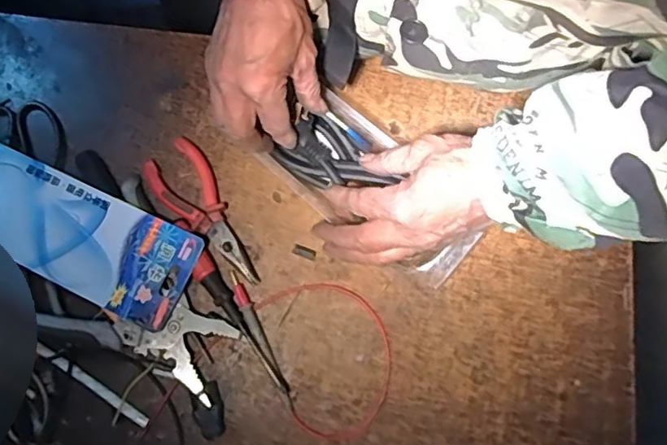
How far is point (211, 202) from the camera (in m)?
0.52
